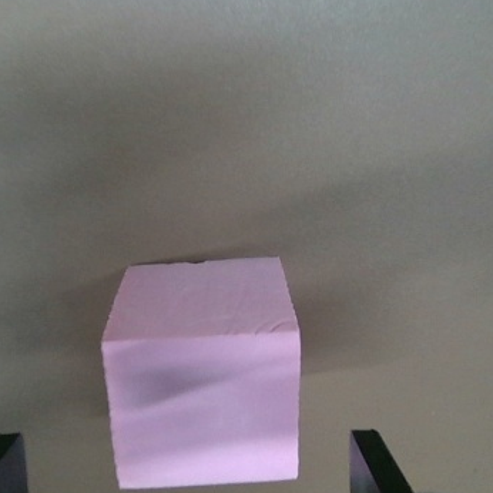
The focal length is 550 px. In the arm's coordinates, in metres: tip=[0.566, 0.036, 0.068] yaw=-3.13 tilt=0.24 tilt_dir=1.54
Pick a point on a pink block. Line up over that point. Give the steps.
Pink block: at (201, 348)
Going straight down, the gripper lands at: (191, 415)
Gap right in the image ≈ 0.004 m
Gap up in the image ≈ 0.024 m
Image right, in the arm's axes = (cos(yaw), sin(yaw)) = (cos(-3.13), sin(-3.13)) = (-1.000, -0.012)
Image up, in the arm's axes = (-sin(yaw), cos(yaw)) = (0.012, -1.000)
Move = gap right × image right + gap up × image up = 0.004 × (-1.000, -0.012) + 0.024 × (0.012, -1.000) = (-0.004, -0.024) m
Goal = tip + move = (0.566, 0.036) + (-0.004, -0.024) = (0.562, 0.012) m
Distance to move = √((-0.004)² + (-0.024)²) = 0.024 m
Lined up before the move (within 0.02 m)? 0.024 ≥ 0.02, so no
